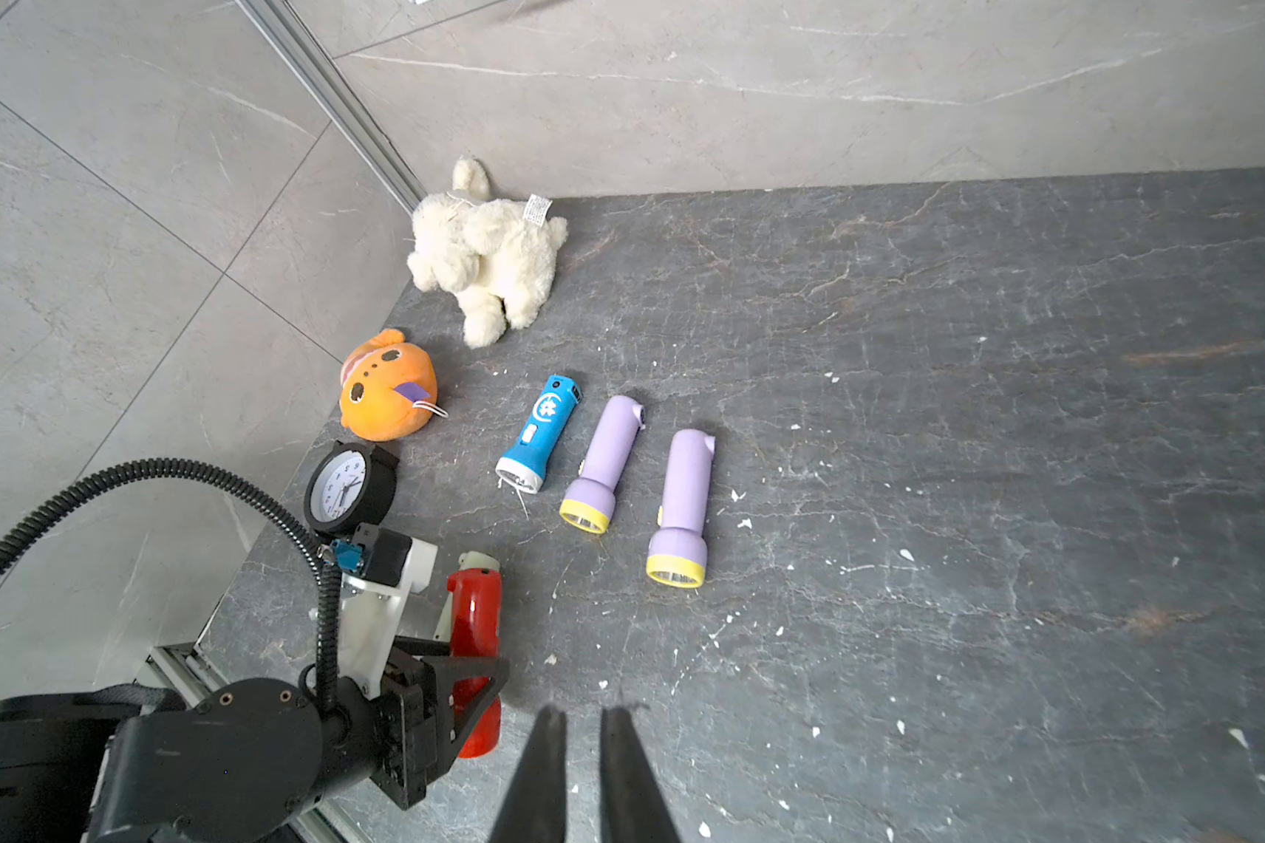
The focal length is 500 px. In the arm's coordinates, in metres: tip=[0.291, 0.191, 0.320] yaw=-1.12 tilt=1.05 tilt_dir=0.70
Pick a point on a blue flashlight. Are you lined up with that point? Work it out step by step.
Blue flashlight: at (522, 466)
Where the gripper would land if it went straight down: (764, 753)
Error right in the image ≈ -0.182 m
Error up in the image ≈ 0.220 m
Image right, in the arm's axes = (cos(yaw), sin(yaw)) = (cos(-1.12), sin(-1.12)) = (0.436, -0.900)
Image up, in the arm's axes = (-sin(yaw), cos(yaw)) = (0.900, 0.436)
Move = error right × image right + error up × image up = -0.182 × (0.436, -0.900) + 0.220 × (0.900, 0.436) = (0.119, 0.260) m
Goal = tip + move = (0.291, 0.191) + (0.119, 0.260) = (0.410, 0.451) m
Length of the move = √(0.119² + 0.260²) = 0.286 m
Lined up (within 0.02 m)? 0.286 ≥ 0.02, so no
